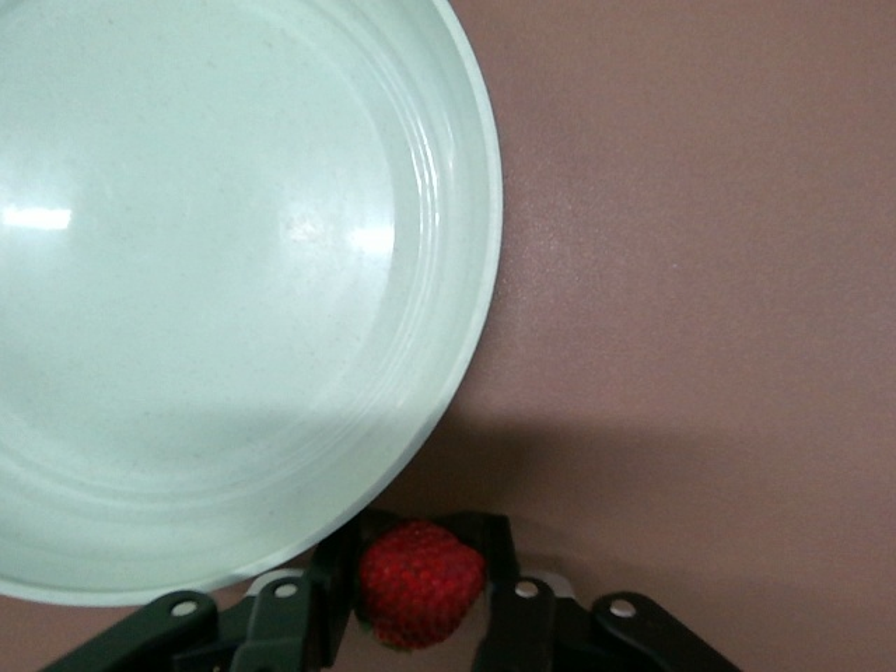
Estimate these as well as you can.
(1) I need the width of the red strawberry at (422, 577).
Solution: around 29 mm
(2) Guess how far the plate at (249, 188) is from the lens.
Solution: around 151 mm
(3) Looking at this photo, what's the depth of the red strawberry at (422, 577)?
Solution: around 129 mm
